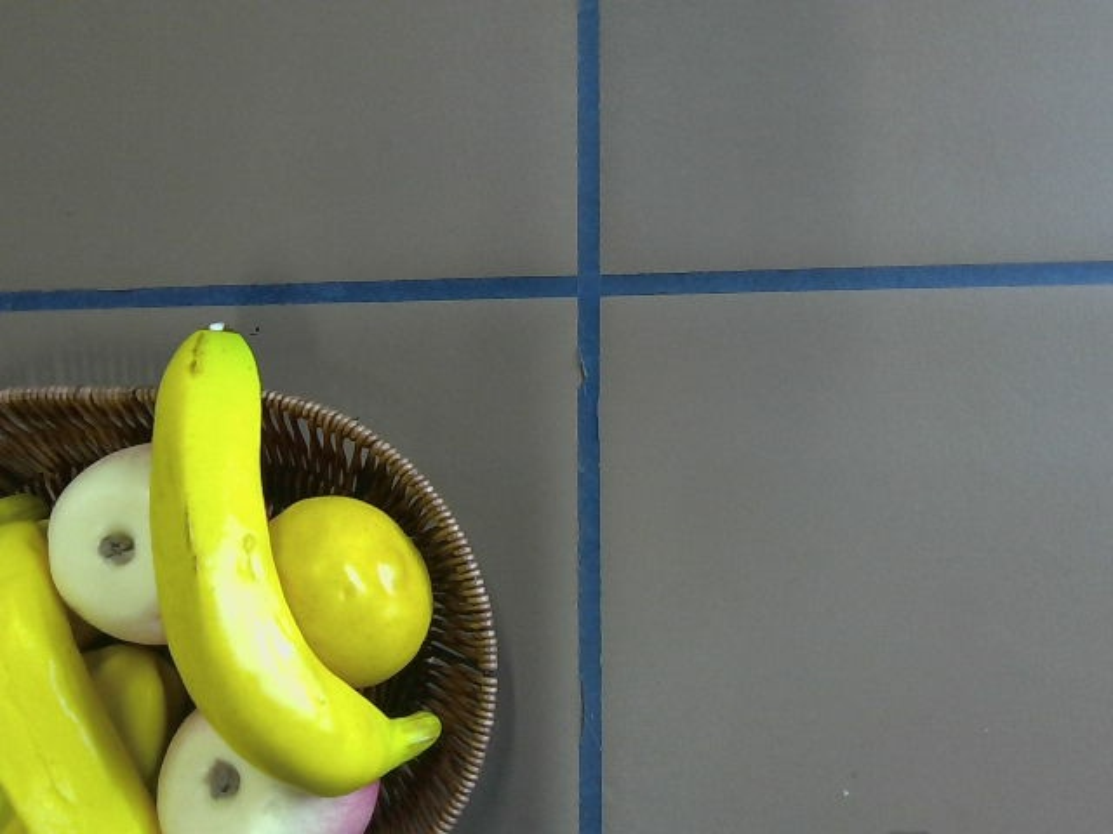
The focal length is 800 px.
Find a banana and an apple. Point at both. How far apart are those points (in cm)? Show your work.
Banana: pixel (253, 676), depth ≈ 26.2 cm
Apple: pixel (98, 530), depth ≈ 30.3 cm
Gap in the image plane ≈ 8.5 cm
Depth gap = 30.3 - 26.2 = 4.1 cm
Distance = sqrt(gap in the image plane^2 + depth gap^2) = sqrt(8.5^2 + 4.1^2) = 9.4 cm
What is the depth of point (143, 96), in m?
0.392
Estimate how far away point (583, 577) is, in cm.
36.4
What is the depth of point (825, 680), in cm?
35.2
